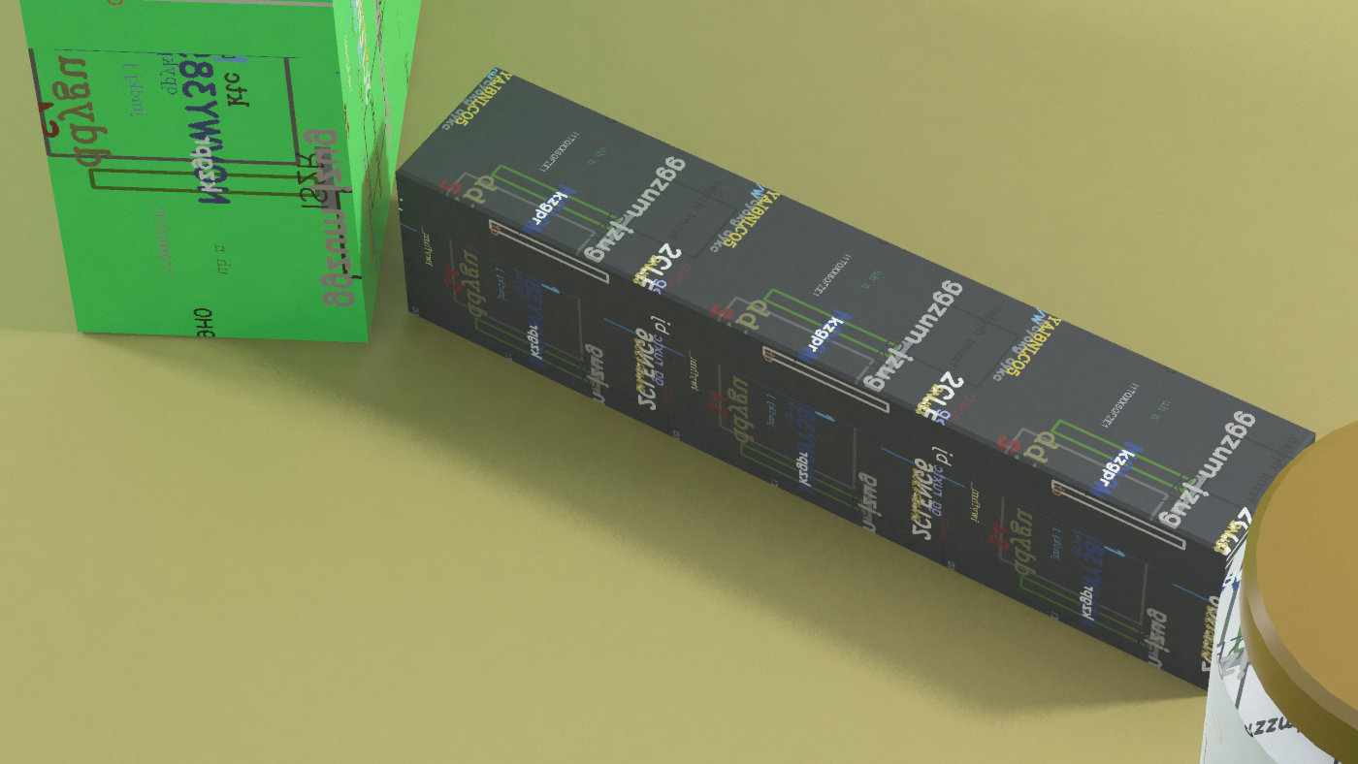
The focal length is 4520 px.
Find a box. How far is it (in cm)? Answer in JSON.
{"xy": [840, 367], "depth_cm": 90.1}
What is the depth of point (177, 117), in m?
0.920
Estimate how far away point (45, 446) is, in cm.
95.0
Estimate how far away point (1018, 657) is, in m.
0.908
